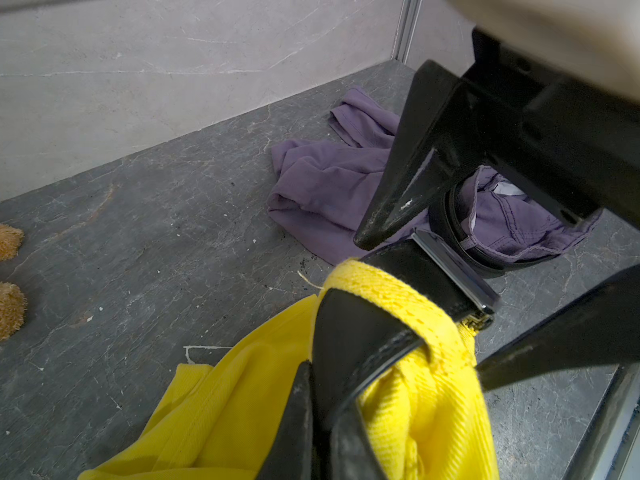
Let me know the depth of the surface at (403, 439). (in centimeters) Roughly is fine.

~8 centimeters

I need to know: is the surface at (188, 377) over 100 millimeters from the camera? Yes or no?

yes

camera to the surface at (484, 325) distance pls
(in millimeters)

~95 millimeters

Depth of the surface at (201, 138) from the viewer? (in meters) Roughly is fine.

~0.53 meters

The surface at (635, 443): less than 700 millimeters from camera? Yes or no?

yes

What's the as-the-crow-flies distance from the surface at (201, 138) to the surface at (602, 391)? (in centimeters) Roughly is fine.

~70 centimeters

